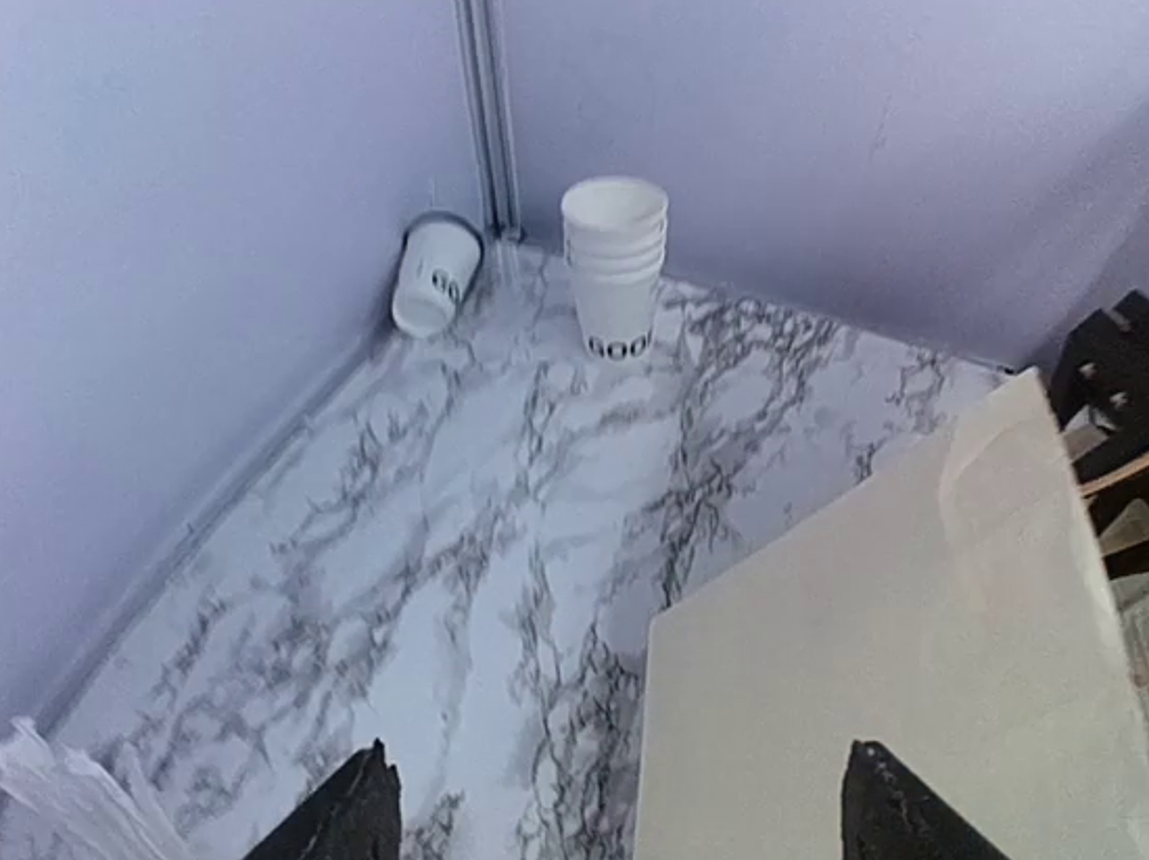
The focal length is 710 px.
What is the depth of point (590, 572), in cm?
51.6
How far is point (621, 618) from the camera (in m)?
0.49
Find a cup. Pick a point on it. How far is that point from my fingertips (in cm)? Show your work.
Where the fingertips would meet: at (619, 787), depth ~ 9.3 cm
Cup: at (443, 249), depth ~ 70.2 cm
Forward = object depth - fingertip depth = 70.2 - 9.3 = 60.9 cm
Right of the fingertips ~ -17.5 cm
Down from the fingertips ~ -23.1 cm
Straight-line distance = sqrt(forward**2 + right**2 + down**2) = sqrt(60.9**2 + (-17.5)**2 + (-23.1)**2) = 67.4 cm
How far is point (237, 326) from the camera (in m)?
0.56
